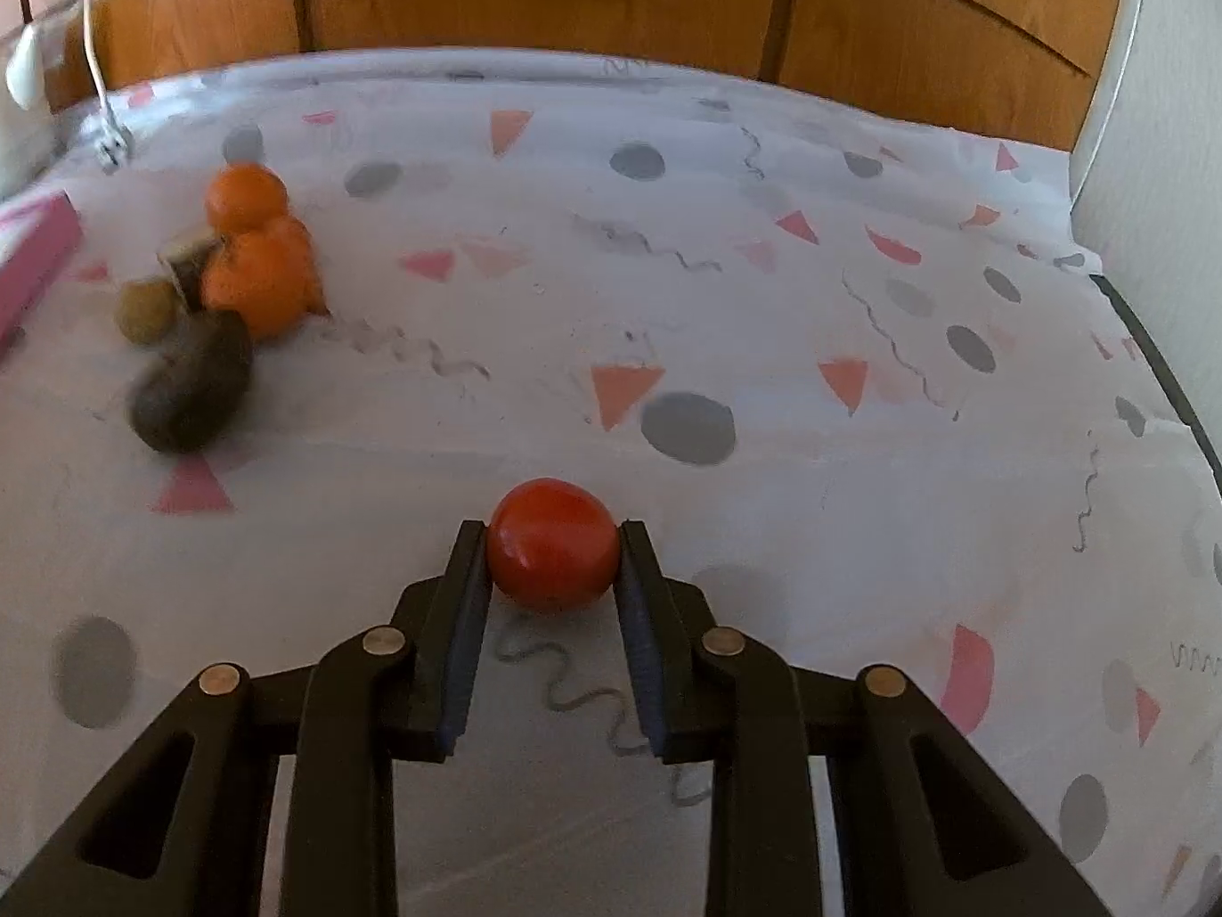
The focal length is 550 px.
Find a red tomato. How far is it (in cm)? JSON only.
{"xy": [550, 550], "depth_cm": 10.4}
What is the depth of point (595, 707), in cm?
10.4
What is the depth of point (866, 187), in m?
0.262
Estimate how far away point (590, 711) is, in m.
0.104
